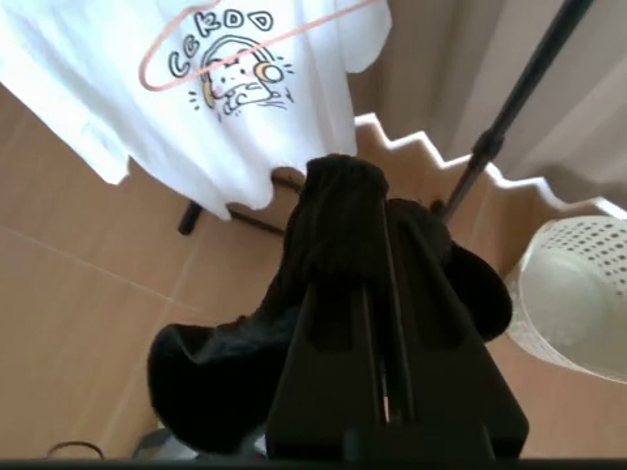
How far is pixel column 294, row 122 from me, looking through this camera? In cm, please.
The depth is 85.7 cm.

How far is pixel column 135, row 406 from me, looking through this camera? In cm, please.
The depth is 127.9 cm.

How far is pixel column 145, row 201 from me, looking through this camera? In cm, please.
The depth is 146.9 cm.

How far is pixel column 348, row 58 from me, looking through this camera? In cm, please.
The depth is 73.7 cm.

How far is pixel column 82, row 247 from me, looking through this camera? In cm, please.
The depth is 143.5 cm.

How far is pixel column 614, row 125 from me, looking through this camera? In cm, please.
The depth is 94.2 cm.

